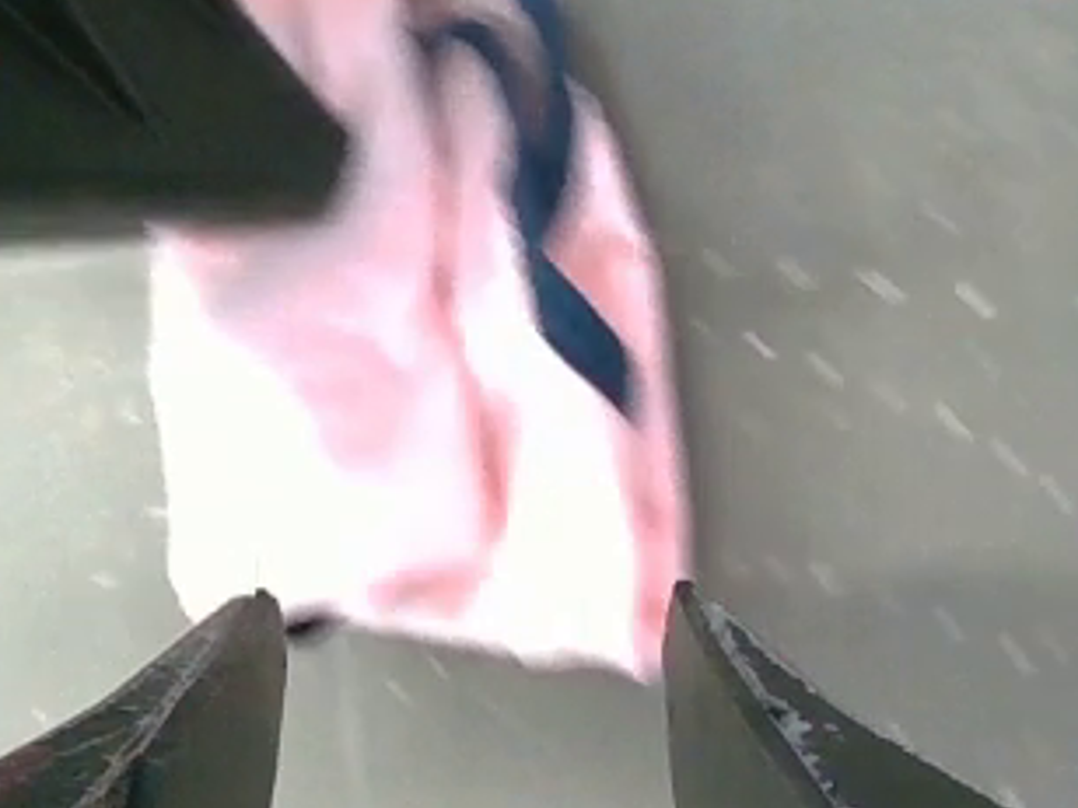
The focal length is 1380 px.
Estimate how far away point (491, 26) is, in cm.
20.1
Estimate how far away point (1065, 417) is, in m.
0.175
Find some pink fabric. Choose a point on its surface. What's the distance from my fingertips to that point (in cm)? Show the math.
Where the fingertips would meet: pixel (472, 628), depth ≈ 14.9 cm
Pink fabric: pixel (386, 456), depth ≈ 19.4 cm
Forward = object depth - fingertip depth = 19.4 - 14.9 = 4.5 cm
Right of the fingertips ≈ -1.3 cm
Down from the fingertips ≈ -1.8 cm
Total distance = √(forward² + right² + down²) = √(4.5² + (-1.3)² + (-1.8)²) = 5.0 cm
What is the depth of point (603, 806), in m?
0.212
